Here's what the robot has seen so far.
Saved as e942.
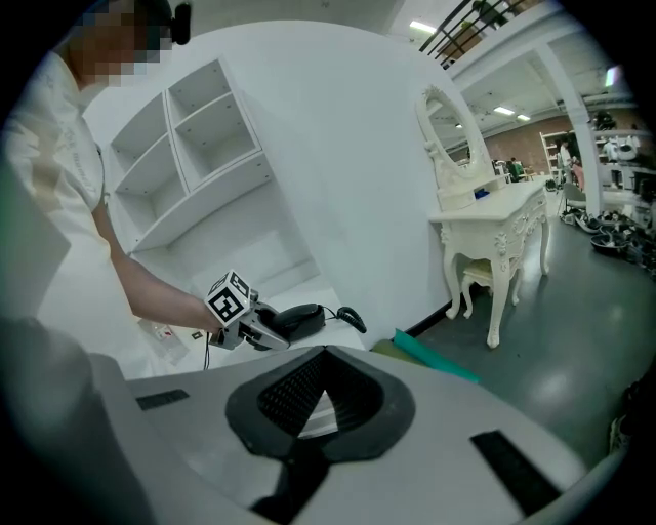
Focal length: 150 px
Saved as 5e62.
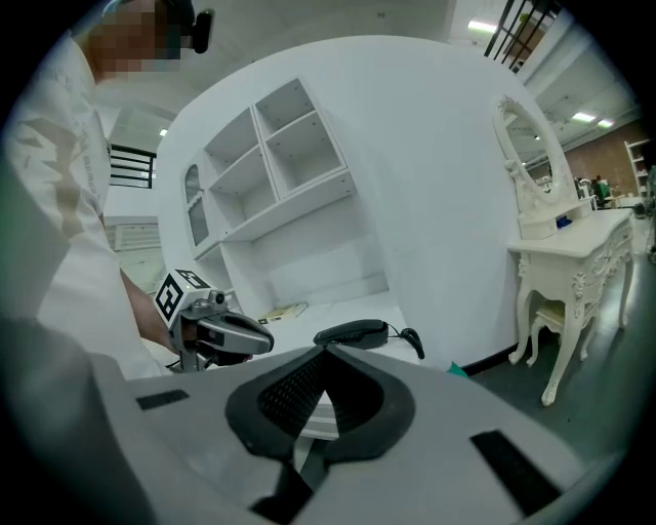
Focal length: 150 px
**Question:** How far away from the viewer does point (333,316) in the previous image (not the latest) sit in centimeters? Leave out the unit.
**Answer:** 37.8

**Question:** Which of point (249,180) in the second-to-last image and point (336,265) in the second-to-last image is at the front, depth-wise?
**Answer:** point (249,180) in the second-to-last image

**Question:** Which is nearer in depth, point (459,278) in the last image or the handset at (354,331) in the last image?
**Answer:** handset at (354,331) in the last image

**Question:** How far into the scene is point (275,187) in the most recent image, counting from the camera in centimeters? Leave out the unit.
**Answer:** 55.4

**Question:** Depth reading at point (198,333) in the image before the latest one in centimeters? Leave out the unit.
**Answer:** 54.1

